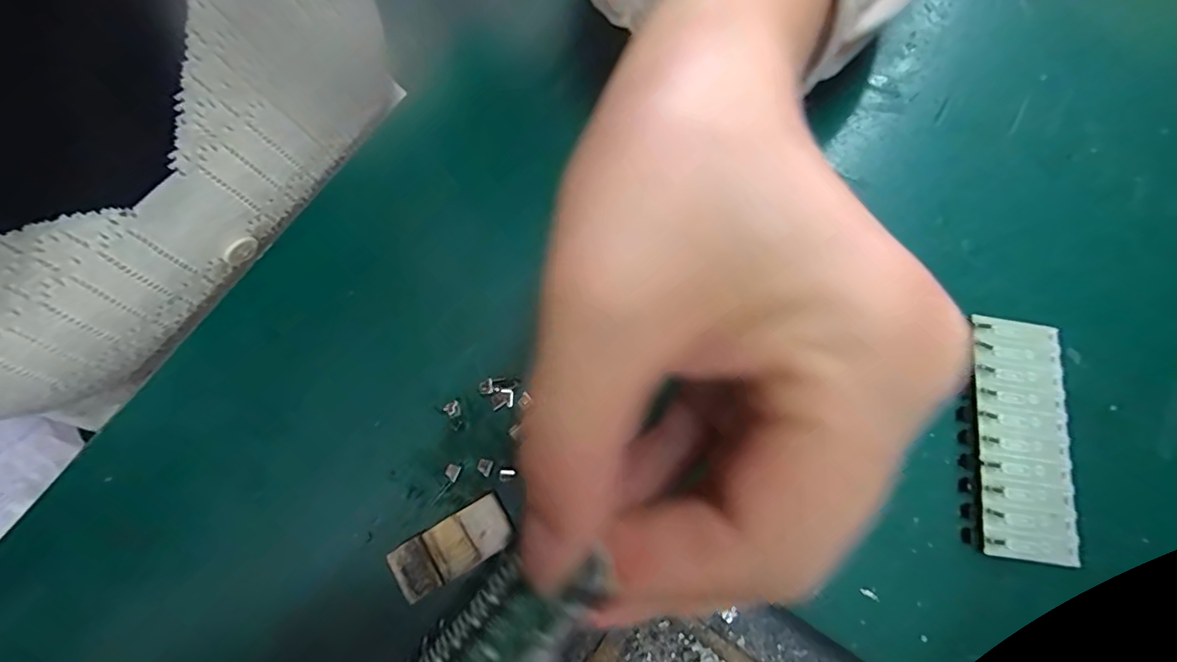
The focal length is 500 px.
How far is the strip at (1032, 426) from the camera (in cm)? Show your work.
Endpoints: (1017, 321), (1031, 561)
Physical size: about 8.2 cm
Apparent size = sqrt((1031 - 1017)^2 + (561 - 321)^2) = 240 px
Depth = focal length * physical size / apparent size = 500 * 8.2 / 240 = 17.1 cm
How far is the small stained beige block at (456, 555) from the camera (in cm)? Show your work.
Endpoints: (395, 580), (506, 515)
Physical size: about 4.3 cm
Apparent size = sqrt((506 - 395)^2 + (580 - 515)^2) = 129 px
Depth = focal length * physical size / apparent size = 500 * 4.3 / 129 = 16.7 cm
